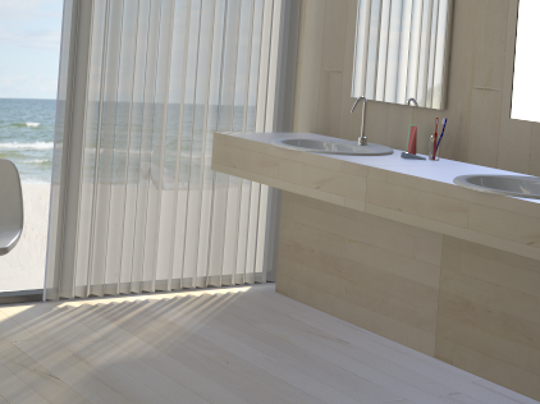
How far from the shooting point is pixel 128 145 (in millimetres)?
5135

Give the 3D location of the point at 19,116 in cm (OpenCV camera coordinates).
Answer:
(-324, -112, 1507)

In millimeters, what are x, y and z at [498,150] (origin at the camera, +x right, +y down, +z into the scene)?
(899, -199, 4425)

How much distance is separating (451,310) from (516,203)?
3.25 ft

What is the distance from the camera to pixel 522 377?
4.17 m

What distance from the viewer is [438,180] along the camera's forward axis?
155 inches

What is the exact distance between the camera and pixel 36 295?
5168mm

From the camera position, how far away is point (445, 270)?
452cm

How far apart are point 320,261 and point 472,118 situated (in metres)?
1.11

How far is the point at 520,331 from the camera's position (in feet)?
13.7

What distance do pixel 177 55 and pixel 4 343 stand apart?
4.92ft

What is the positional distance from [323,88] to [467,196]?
1.79m

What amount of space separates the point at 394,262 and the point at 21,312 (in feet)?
5.21

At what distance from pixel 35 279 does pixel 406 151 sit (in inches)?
442

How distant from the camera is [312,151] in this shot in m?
4.63

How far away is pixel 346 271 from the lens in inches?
201

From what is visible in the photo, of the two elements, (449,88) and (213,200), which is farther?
(213,200)

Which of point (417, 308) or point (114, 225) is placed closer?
point (417, 308)

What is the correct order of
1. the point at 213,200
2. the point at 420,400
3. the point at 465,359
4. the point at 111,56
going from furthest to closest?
the point at 213,200
the point at 111,56
the point at 465,359
the point at 420,400

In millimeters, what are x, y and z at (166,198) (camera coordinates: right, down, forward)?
(-470, -20, 5323)

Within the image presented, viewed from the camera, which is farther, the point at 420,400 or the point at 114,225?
the point at 114,225

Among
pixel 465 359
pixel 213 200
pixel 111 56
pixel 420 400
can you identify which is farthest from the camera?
pixel 213 200

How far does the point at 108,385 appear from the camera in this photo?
13.4 feet
